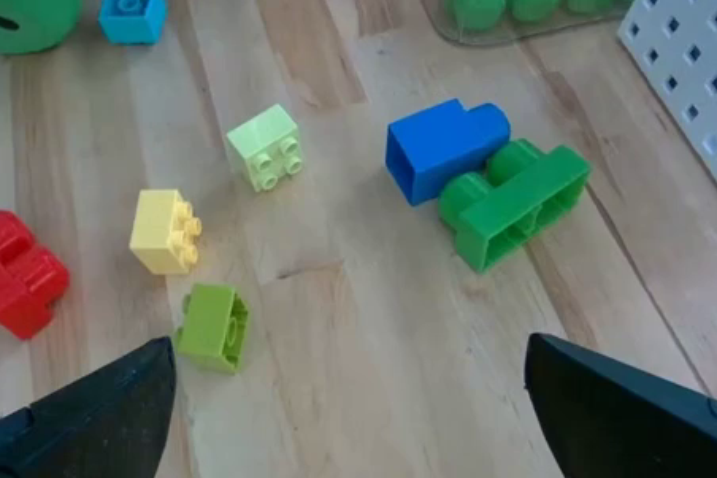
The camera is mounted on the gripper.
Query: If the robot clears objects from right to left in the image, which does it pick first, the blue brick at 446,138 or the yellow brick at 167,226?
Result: the blue brick
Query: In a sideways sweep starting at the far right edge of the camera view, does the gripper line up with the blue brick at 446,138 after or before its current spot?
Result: before
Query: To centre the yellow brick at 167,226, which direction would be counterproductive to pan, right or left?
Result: right
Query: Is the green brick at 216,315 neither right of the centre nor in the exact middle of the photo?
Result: yes
